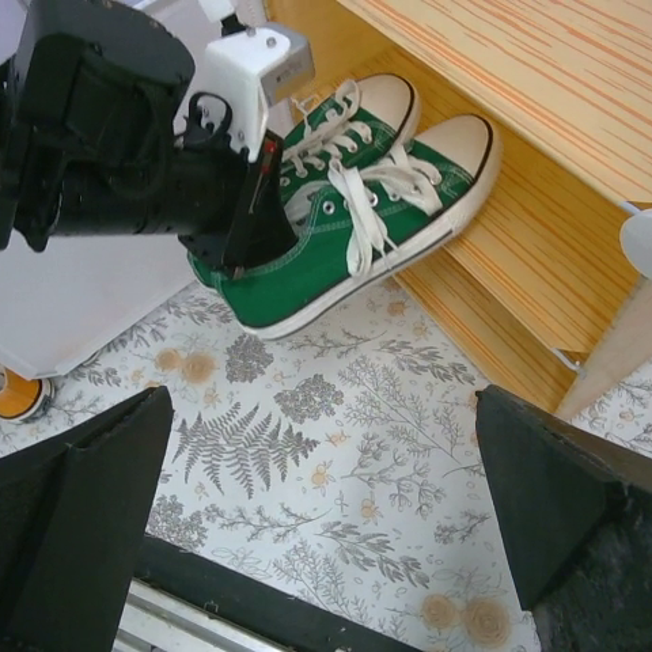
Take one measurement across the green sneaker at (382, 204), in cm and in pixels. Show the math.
Physical size ≈ 24.8 cm
Opposite edges: (226, 302), (496, 134)
Apparent size = √((496 - 226)² + (302 - 134)²) = 318 px
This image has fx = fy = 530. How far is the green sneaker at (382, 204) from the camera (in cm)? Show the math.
Depth = focal length × physical size / apparent size = 530 × 24.8 / 318 = 41.3 cm
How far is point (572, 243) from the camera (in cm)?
43.3
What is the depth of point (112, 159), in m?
0.254
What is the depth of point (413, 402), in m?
0.554
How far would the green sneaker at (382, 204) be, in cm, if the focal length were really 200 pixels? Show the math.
Depth = focal length × physical size / apparent size = 200 × 24.8 / 318 = 15.6 cm
